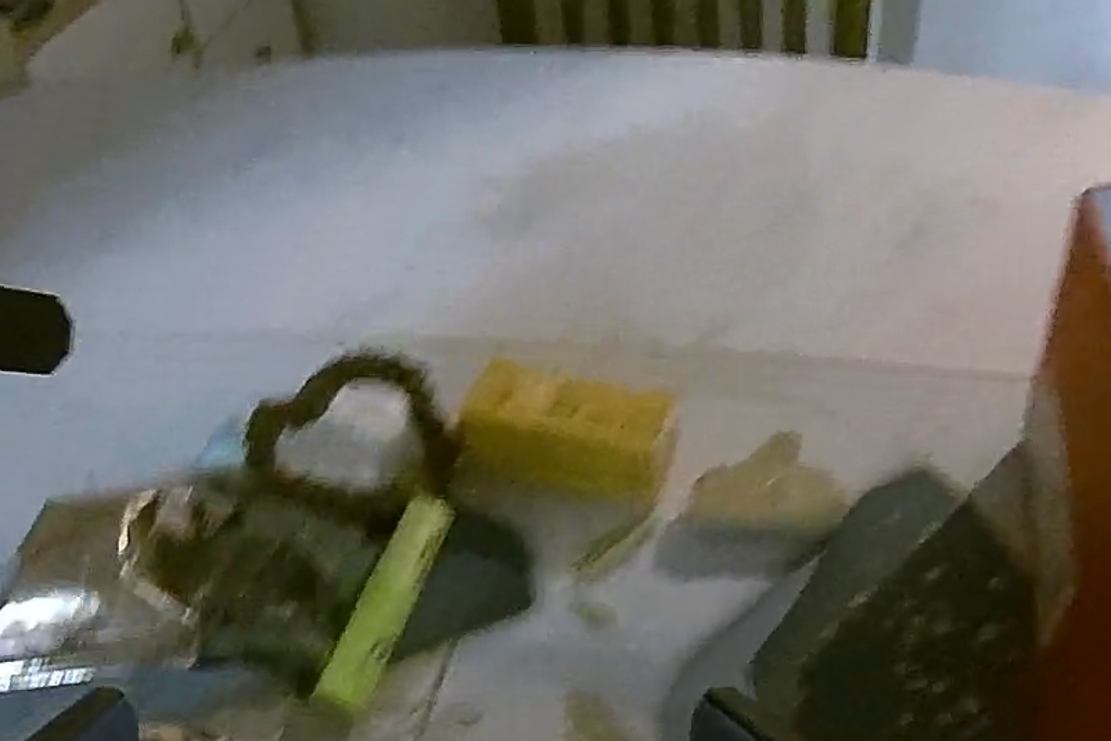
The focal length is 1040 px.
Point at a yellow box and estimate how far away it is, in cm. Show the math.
Pixel: (529, 424)
Edge pixels: (462, 409), (671, 452)
Apparent size = √((671 − 462)² + (452 − 409)²) = 213 px
Physical size ≈ 7.3 cm
Depth = focal length × physical size ÷ apparent size = 1040 × 7.3 ÷ 213 = 35.6 cm
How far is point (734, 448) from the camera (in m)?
0.366
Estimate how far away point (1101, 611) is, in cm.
22.0
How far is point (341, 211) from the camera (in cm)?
53.0
